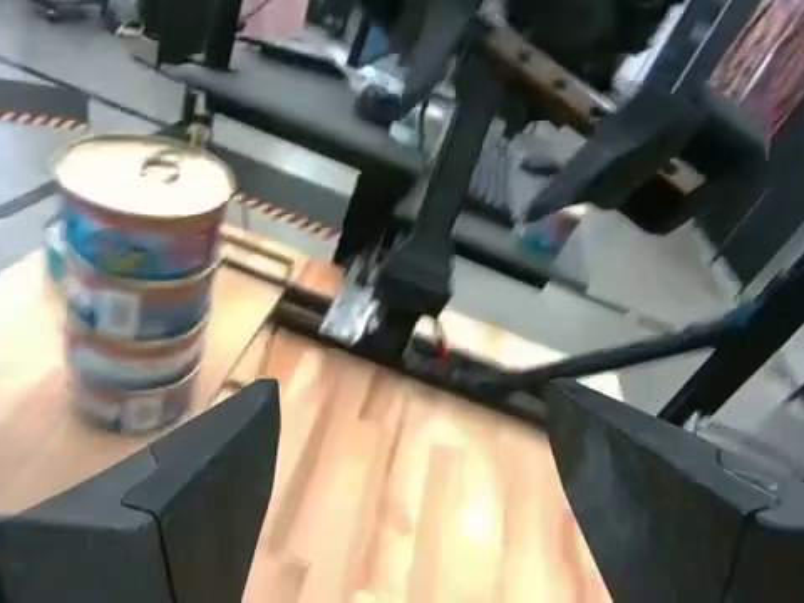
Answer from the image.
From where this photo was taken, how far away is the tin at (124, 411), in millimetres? ~321 mm
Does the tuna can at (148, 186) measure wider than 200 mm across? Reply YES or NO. NO
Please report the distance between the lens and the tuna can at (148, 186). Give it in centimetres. ~26.8 cm
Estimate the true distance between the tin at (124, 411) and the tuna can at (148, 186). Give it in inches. ~5.4 in
